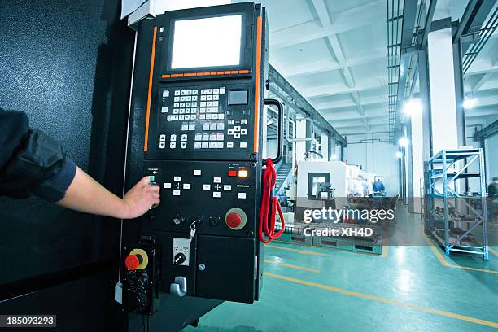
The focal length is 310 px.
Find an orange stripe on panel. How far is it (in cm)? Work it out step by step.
Pixel: (257, 85)
Edges: (255, 151), (260, 16)
Apparent size = sqrt((260 - 255)**2 + (151 - 16)**2) = 135 px
Real size ~ 39.9 cm
Distance from the camera = focal length * real size / apparent size = 310 * 39.9 / 135 = 91.6 cm
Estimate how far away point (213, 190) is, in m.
0.890
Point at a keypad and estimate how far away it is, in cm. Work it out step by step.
Pixel: (200, 120)
Edges: (160, 112), (247, 129)
Apparent size = sqrt((247 - 160)**2 + (129 - 112)**2) = 89 px
Real size ~ 26.4 cm
Distance from the camera = focal length * real size / apparent size = 310 * 26.4 / 89 = 92.0 cm
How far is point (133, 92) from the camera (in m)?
0.980
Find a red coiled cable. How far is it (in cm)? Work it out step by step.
Pixel: (266, 206)
Edges: (269, 158), (270, 242)
Apparent size = sqrt((270 - 269)**2 + (242 - 158)**2) = 84 px
Real size ~ 24.7 cm
Distance from the camera = focal length * real size / apparent size = 310 * 24.7 / 84 = 91.2 cm
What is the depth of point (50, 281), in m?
0.833
